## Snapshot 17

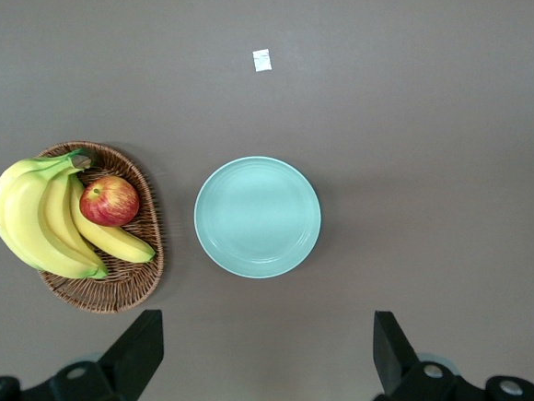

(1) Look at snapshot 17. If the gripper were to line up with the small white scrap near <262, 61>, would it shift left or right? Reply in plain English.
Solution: Left, judging by the image.
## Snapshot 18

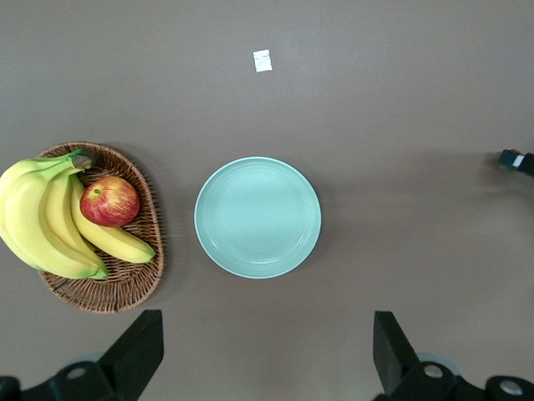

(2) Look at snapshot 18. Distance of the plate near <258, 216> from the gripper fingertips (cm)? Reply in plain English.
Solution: Around 41.8 centimeters, I'd say.
